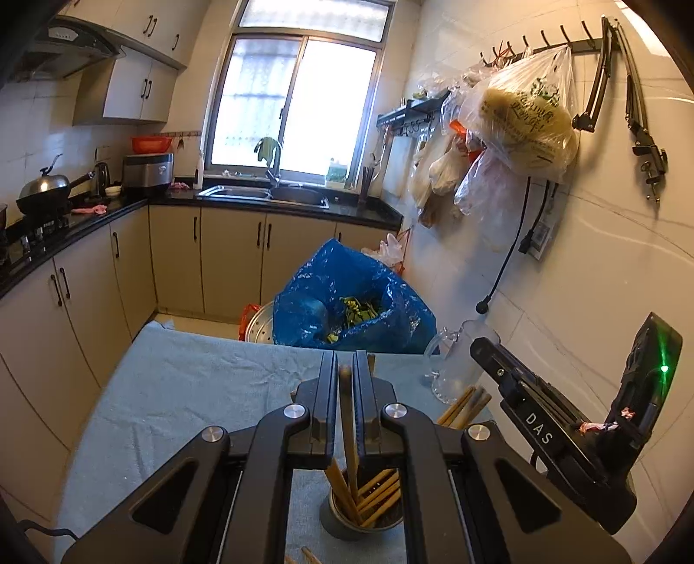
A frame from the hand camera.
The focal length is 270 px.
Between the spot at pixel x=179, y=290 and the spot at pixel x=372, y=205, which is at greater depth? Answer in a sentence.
The spot at pixel x=372, y=205 is deeper.
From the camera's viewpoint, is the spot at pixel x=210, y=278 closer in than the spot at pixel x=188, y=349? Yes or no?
No
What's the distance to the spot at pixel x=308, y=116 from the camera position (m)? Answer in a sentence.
That's 1.60 meters.
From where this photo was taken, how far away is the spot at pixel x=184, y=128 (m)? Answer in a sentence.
I'd say 1.39 meters.
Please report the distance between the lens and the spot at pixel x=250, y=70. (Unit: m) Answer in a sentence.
Its depth is about 1.38 meters.
